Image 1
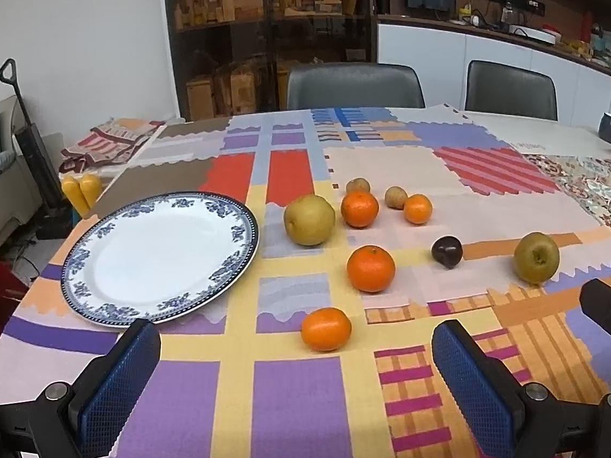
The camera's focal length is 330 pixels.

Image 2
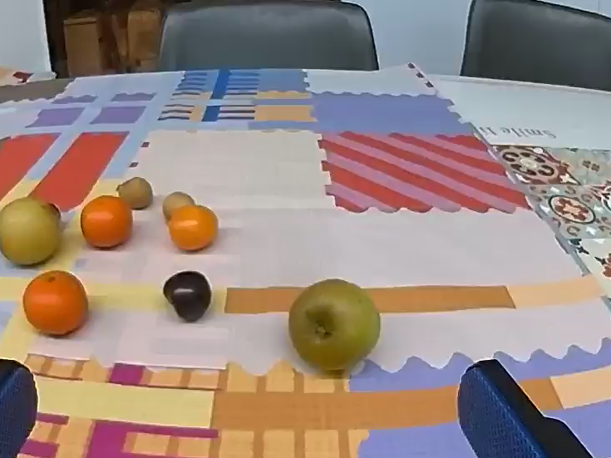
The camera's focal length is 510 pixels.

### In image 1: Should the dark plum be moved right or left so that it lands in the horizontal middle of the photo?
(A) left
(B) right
(A)

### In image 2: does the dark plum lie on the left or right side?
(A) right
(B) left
(B)

